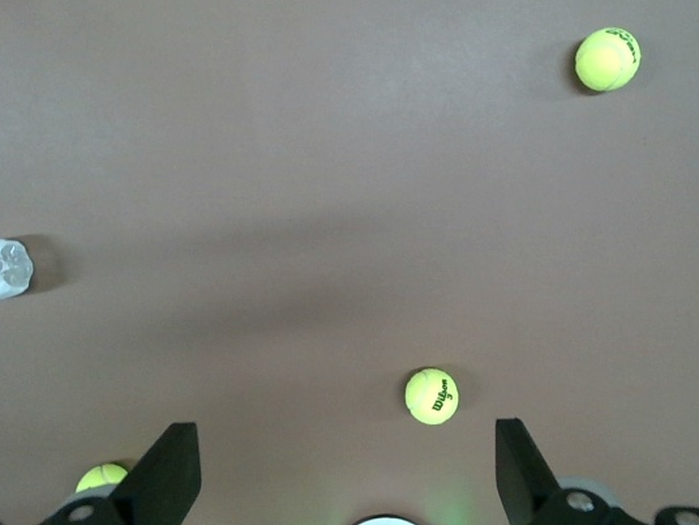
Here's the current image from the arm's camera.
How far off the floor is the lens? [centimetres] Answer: 62.6 cm.
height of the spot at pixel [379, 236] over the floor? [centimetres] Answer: 0.0 cm.
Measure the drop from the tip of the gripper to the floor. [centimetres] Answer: 47.9 cm.
